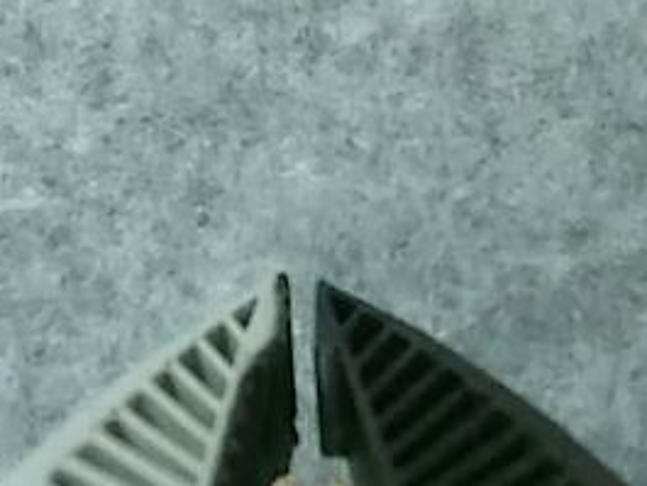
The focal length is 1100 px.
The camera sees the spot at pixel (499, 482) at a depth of 3.8 inches.
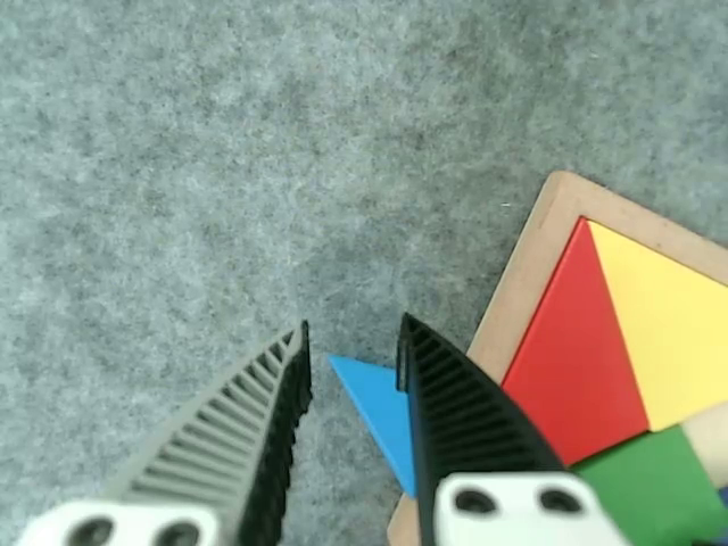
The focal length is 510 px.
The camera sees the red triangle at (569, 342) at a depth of 5.8 inches.
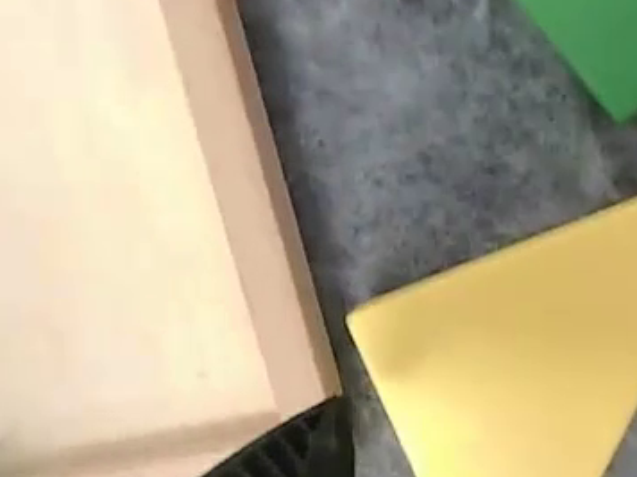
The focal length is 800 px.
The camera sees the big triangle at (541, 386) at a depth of 5.0 inches.
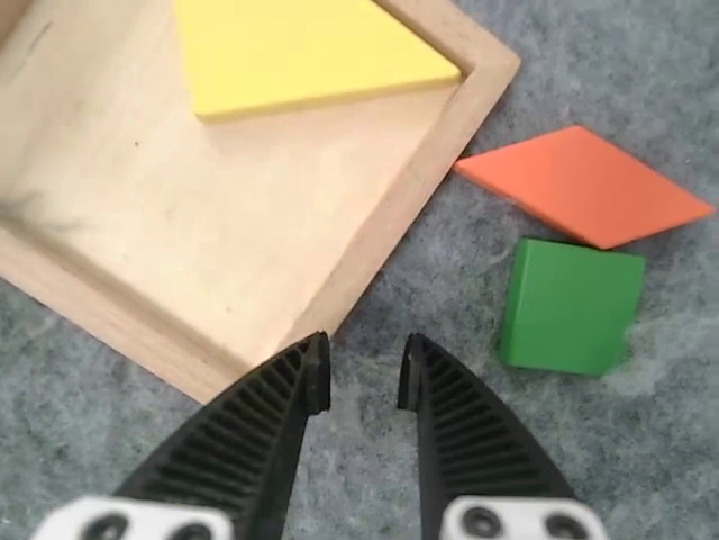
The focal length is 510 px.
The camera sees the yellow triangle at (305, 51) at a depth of 5.0 inches.
